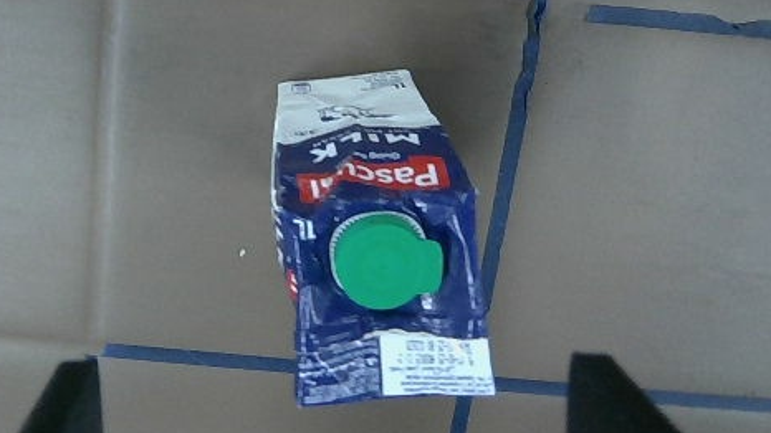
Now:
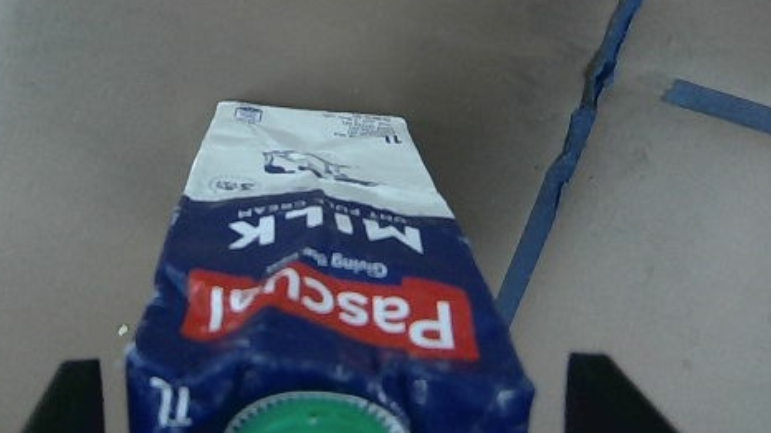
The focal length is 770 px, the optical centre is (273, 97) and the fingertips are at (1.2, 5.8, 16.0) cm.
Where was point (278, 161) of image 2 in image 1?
[328, 113]
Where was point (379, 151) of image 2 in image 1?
[392, 95]
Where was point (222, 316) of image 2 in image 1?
[318, 191]
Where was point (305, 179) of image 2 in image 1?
[347, 120]
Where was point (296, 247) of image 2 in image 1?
[349, 153]
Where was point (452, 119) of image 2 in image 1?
[441, 64]
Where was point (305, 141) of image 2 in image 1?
[343, 98]
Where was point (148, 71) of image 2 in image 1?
[226, 73]
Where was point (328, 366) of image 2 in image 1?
[376, 199]
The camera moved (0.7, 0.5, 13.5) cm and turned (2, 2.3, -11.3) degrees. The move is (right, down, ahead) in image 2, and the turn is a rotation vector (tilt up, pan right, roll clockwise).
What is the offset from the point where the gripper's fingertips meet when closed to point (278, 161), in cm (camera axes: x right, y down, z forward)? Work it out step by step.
In image 1: (328, 113)
Lens distortion: small, but the point shifts too little to triangulate reliably
Depth: about 23.6 cm
Right of the camera = (x - centre x) * depth / focal length = (278 - 273) * 23.6 / 770 = 0.2 cm
Down from the camera = (y - centre y) * depth / focal length = (161 - 97) * 23.6 / 770 = 2.0 cm
Offset = (right, down, depth) - fingertips = (0.2, 2.0, 23.6) - (1.2, 5.8, 16.0) = (-1.0, -3.8, 7.6) cm
Would the fingertips close on that exact spot? no
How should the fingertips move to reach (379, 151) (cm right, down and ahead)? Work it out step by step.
In image 1: (392, 95)
Lens distortion: small
With the camera's turn undone = (392, 95) rotated by (-2, -2.3, 11.3) degrees = (356, 142)
Shift in x = 356 - 379 = -23 px
Pixels from centre = 356 - 273 = 83 px
Depth = (focal length * move right - pixels from centre * move ahead) / shift = (770 * 0.7 - 83 * 13.5) / (-23) = (539 - 1120.5) / (-23) = -581.5 / (-23) = 25.3 cm
Right of the camera = (x - centre x) * depth / focal length = (379 - 273) * 25.3 / 770 = 3.5 cm
Down from the camera = (y - centre y) * depth / focal length = (151 - 97) * 25.3 / 770 = 1.8 cm
Offset = (right, down, depth) - fingertips = (3.5, 1.8, 25.3) - (1.2, 5.8, 16.0) = (2.3, -4.0, 9.3) cm
Would the fingertips close on that exact spot? no
